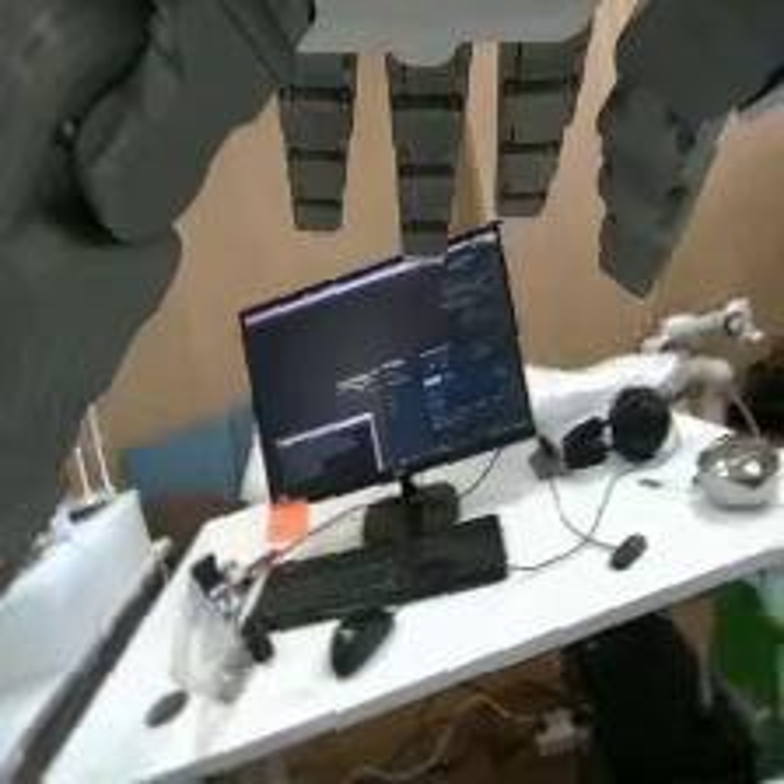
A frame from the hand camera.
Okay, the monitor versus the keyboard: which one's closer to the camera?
the keyboard
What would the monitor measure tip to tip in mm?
around 529 mm
